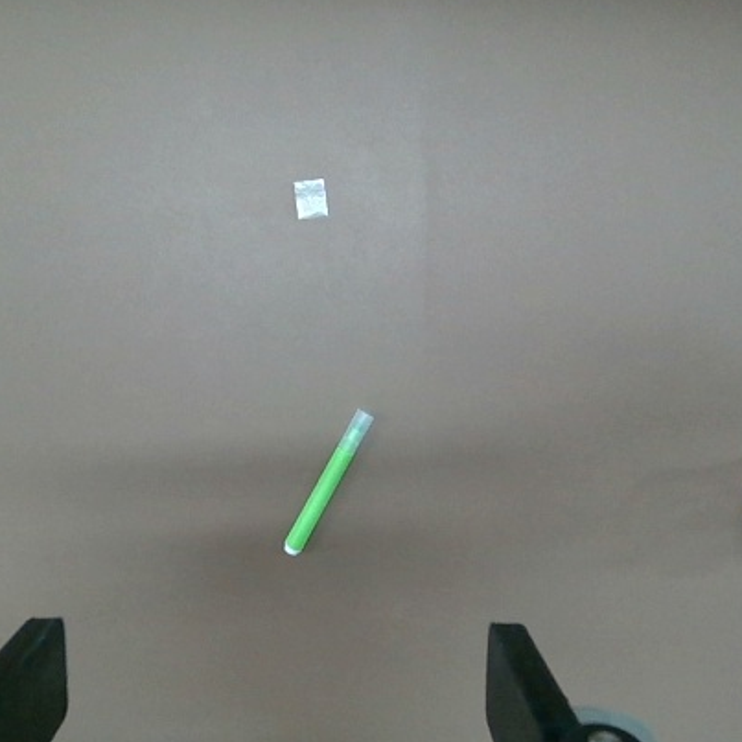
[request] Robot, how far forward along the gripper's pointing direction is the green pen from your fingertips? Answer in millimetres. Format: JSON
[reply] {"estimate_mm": 412}
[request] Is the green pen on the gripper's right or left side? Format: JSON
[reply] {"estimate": "right"}
